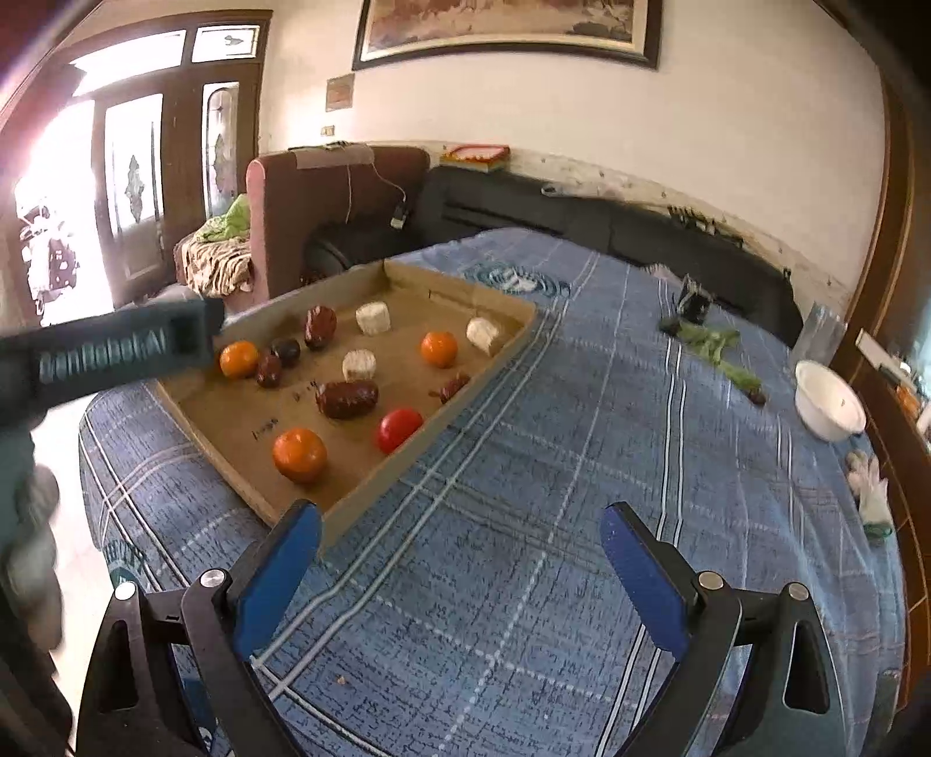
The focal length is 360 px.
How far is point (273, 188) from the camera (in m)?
1.115
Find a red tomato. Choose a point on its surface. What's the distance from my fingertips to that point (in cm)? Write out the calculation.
Where the fingertips would meet: pixel (462, 500), depth ≈ 12.9 cm
Red tomato: pixel (399, 430), depth ≈ 21.4 cm
Forward = object depth - fingertip depth = 21.4 - 12.9 = 8.5 cm
Right of the fingertips ≈ -3.8 cm
Down from the fingertips ≈ -1.9 cm
Distance = sqrt(forward^2 + right^2 + down^2) = sqrt(8.5^2 + (-3.8)^2 + (-1.9)^2) = 9.5 cm
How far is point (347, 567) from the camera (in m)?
0.166
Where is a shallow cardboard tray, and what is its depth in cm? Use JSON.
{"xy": [466, 294], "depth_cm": 37.8}
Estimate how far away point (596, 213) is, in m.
1.216
